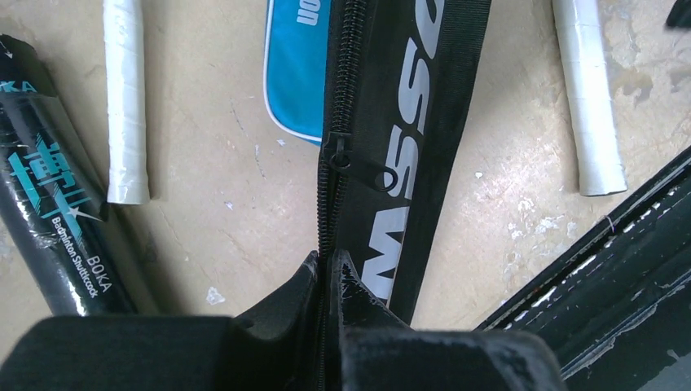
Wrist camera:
What is the Euclidean distance between the spot at [297, 137] and the tan worktop @ [227, 188]?
=> Around 0.075 m
Give me the range from the camera to the tan worktop @ [227, 188].
=> Around 0.301 m
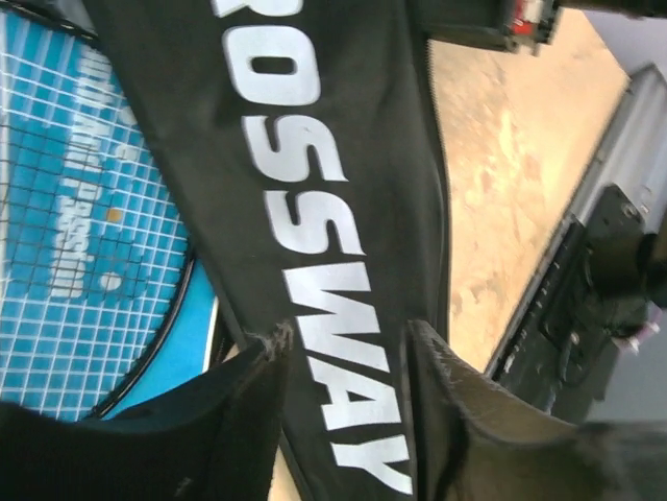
What is the Euclidean distance between the spot at [118, 136] and the spot at [437, 341]?
=> Around 0.238 m
Give me the range from the camera to the spot at [577, 265].
=> Around 0.429 m
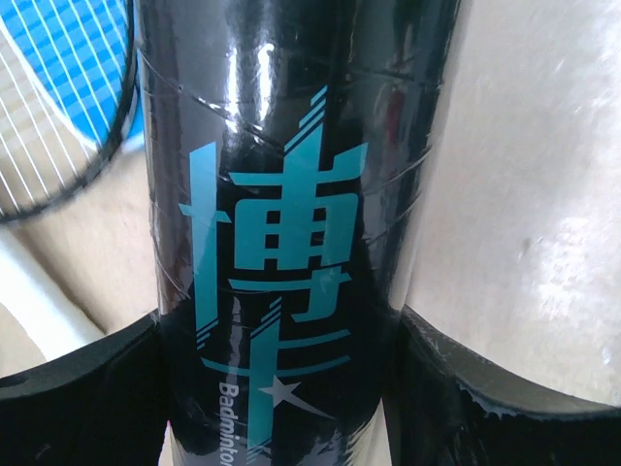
What is the Euclidean distance between the long black tube @ [274, 194] and the spot at [500, 110]?
=> Around 0.129 m
Give me the range from the camera to the long black tube @ [274, 194].
=> Around 0.068 m
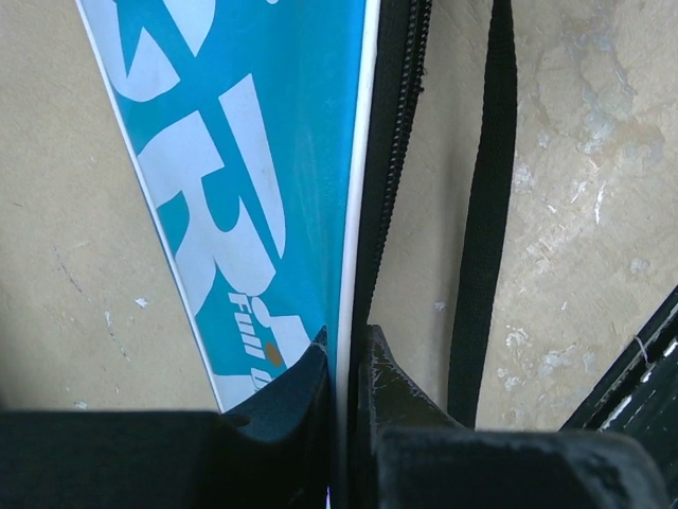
What is the Euclidean distance between the long black strap @ [486, 211] and the spot at [219, 483]?
=> Around 0.222 m
Give me the range from the camera to the long black strap @ [486, 211].
=> Around 0.237 m
